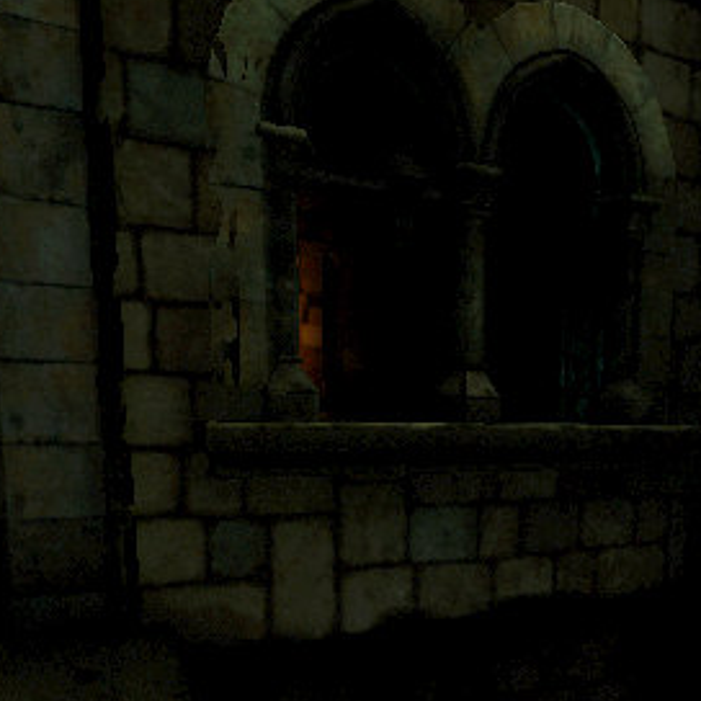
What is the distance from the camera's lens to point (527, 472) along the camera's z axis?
13.6ft

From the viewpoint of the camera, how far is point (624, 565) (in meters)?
4.34

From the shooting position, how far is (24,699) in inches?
120

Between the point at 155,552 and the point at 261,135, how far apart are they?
1.75 meters

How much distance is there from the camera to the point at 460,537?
397 cm

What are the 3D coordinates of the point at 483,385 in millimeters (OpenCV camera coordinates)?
(661, 190, 4085)

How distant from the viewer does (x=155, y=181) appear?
11.8 feet

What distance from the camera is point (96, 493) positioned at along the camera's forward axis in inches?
135

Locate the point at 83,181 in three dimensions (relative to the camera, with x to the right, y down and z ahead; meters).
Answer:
(-0.96, -0.57, 3.54)

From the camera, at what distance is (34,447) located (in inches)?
133

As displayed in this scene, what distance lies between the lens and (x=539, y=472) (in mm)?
4173

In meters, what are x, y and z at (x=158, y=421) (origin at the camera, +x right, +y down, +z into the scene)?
(-0.75, 0.32, 3.52)

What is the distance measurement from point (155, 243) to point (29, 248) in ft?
1.44

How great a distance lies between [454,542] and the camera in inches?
156
